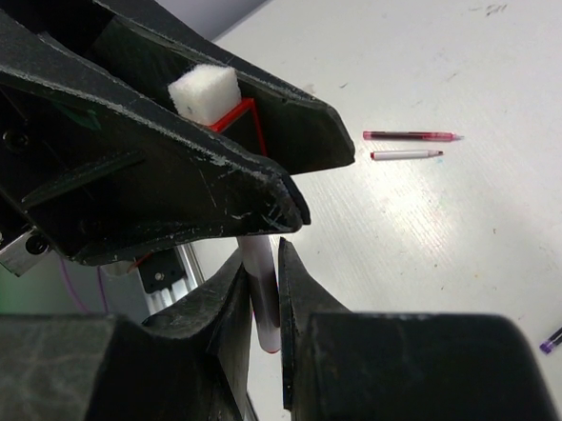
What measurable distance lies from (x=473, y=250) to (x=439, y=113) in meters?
0.179

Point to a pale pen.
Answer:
[265, 309]

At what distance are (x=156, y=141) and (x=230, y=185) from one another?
17mm

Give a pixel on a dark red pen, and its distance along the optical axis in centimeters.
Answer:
(411,135), 48.1 centimeters

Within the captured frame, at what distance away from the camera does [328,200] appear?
50.5cm

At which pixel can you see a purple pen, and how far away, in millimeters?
[558, 335], 380 millimeters

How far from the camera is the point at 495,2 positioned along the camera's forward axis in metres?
0.485

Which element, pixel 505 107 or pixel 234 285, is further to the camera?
pixel 505 107

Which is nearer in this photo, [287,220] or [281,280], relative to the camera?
[287,220]

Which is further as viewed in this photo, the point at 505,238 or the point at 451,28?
the point at 451,28

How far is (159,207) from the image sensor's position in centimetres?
9.2

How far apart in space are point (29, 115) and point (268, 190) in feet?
0.243

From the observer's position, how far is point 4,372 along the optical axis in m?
0.031

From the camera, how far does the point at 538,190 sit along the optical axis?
1.373 ft

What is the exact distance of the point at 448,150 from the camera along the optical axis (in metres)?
0.464

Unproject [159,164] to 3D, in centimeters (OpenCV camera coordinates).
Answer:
(-2.6, -1.0, 7.8)

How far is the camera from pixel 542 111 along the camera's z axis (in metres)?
0.435

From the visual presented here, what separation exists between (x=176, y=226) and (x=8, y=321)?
2.34 inches

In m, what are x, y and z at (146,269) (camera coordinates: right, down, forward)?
(-0.205, 0.089, 0.568)

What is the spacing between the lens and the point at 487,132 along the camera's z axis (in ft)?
1.483

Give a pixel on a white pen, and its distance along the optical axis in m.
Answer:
[406,153], 0.478 m
